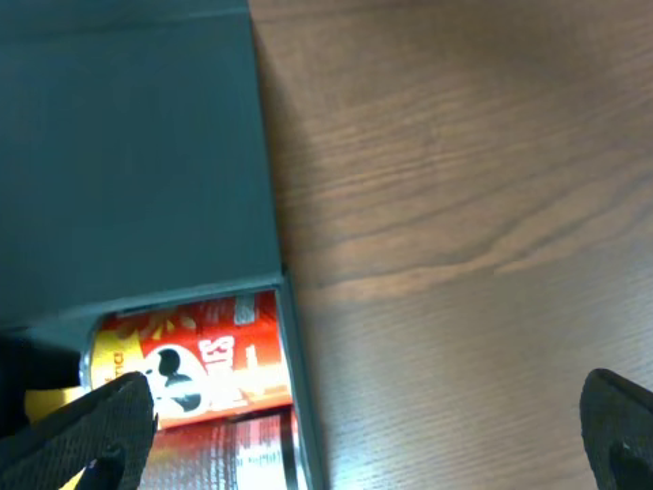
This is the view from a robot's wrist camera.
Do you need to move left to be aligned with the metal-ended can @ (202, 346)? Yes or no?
Yes.
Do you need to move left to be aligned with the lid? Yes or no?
Yes.
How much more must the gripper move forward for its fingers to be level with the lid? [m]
0.135 metres.
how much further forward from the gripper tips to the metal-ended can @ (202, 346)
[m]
0.109 metres.
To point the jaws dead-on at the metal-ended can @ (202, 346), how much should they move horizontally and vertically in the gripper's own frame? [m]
0.080 metres left, 0.069 metres down.
